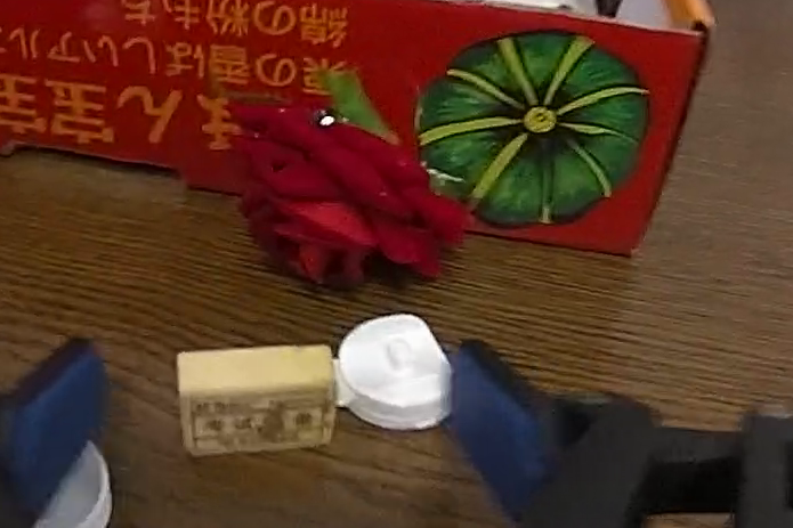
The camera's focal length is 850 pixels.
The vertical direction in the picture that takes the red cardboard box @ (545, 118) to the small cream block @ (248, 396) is down.
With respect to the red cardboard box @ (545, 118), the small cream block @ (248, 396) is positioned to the left in the frame.
